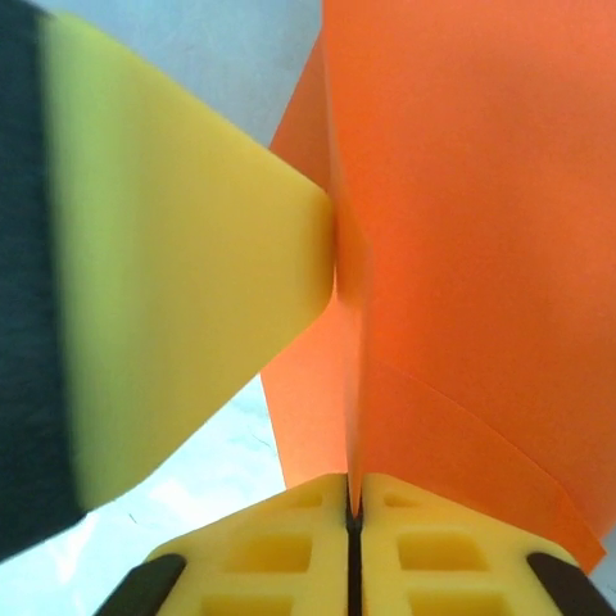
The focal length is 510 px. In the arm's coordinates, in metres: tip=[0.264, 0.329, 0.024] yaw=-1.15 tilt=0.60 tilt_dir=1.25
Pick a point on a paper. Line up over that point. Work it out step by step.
Paper: pixel (520, 257)
Where the gripper would land: (378, 478)
Gap right in the image ~ 0.028 m
Gap up in the image ~ 0.045 m
Image right, in the arm's axes = (cos(yaw), sin(yaw)) = (cos(-1.15), sin(-1.15)) = (0.408, -0.913)
Image up, in the arm's axes = (-sin(yaw), cos(yaw)) = (0.913, 0.408)
Move = gap right * image right + gap up * image up = 0.028 * (0.408, -0.913) + 0.045 * (0.913, 0.408) = (0.053, -0.007) m
Target = tip + move = (0.264, 0.329) + (0.053, -0.007) = (0.317, 0.322) m
Length of the move = sqrt(0.053**2 + (-0.007)**2) = 0.053 m
Lined up already (within 0.02 m)? 0.053 >= 0.02, so no
